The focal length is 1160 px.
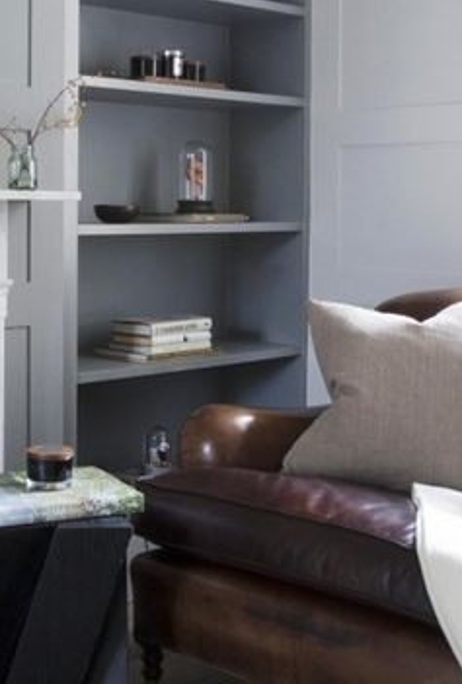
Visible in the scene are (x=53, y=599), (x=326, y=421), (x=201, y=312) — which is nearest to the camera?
(x=53, y=599)

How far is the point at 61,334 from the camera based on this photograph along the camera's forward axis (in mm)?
3133

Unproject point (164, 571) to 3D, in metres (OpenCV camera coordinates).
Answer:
(-0.14, 0.47, 2.43)

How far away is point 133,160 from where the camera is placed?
381 cm

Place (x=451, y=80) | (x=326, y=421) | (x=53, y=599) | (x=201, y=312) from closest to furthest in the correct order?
1. (x=53, y=599)
2. (x=326, y=421)
3. (x=451, y=80)
4. (x=201, y=312)

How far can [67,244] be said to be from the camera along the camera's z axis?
10.3ft

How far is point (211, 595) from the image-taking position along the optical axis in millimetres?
2335

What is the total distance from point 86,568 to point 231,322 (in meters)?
2.09

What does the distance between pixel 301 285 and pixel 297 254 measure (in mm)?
107

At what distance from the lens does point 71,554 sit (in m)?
2.18

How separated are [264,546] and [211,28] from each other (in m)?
2.32

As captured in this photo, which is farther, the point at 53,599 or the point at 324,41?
the point at 324,41

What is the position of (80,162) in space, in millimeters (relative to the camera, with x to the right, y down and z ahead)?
(-480, -575, 3655)

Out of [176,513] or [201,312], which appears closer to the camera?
[176,513]

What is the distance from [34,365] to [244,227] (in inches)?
38.1

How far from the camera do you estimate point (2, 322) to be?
9.19 ft

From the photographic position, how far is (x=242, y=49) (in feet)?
13.3

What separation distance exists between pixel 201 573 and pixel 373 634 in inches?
16.3

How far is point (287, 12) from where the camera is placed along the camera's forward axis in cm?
379

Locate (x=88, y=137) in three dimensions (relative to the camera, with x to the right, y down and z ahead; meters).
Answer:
(-0.46, -0.66, 3.66)

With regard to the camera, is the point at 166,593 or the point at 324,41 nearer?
the point at 166,593

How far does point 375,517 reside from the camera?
2.19m

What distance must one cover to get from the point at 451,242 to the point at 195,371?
1038mm
